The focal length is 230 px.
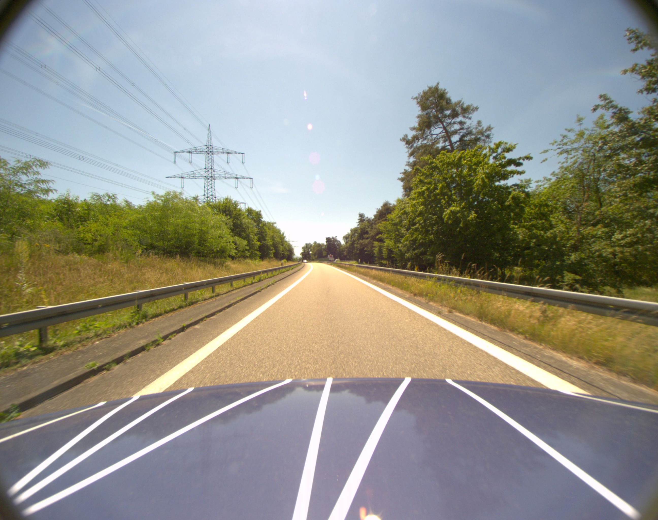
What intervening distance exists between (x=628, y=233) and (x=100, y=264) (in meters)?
24.0

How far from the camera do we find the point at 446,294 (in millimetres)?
7338

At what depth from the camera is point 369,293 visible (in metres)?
10.5

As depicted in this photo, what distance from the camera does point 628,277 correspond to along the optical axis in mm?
13488

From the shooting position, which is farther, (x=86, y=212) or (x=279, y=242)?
(x=279, y=242)

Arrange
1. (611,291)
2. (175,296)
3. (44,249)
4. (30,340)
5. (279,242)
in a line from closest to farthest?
(30,340) → (175,296) → (611,291) → (44,249) → (279,242)

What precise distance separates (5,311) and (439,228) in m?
16.2

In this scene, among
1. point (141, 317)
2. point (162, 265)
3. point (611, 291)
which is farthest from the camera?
point (162, 265)

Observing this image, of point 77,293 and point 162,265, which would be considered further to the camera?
point 162,265

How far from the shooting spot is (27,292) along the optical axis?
608 centimetres

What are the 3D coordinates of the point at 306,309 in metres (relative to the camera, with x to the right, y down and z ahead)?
(-0.79, 1.57, 7.78)

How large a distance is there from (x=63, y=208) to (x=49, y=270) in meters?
9.53

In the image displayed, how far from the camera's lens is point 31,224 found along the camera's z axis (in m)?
11.8

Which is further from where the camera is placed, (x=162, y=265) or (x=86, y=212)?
(x=86, y=212)

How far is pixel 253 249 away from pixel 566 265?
3821 cm

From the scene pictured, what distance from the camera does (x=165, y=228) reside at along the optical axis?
15633mm

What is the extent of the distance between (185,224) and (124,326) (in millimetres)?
13255

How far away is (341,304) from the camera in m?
8.46

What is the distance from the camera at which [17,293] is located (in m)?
5.71

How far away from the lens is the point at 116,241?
12.3 m

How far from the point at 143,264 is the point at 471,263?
17.2m

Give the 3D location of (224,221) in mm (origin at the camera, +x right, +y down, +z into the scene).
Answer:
(-11847, -4650, 25904)

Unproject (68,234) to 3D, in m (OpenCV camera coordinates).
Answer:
(-13.59, -1.45, 11.97)
